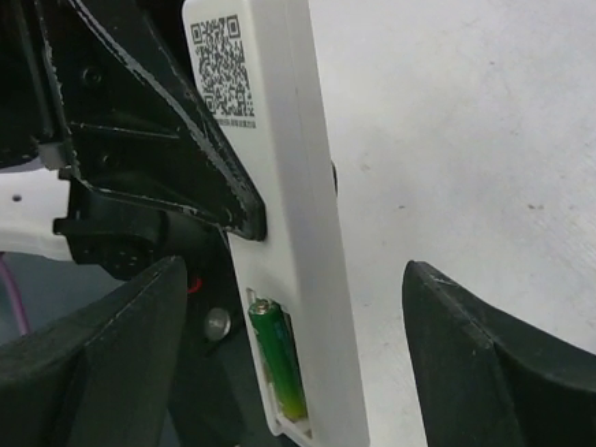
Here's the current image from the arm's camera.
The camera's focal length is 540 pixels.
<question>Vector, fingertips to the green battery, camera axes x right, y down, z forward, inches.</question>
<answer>(-0.3, 0.6, 0.5)</answer>
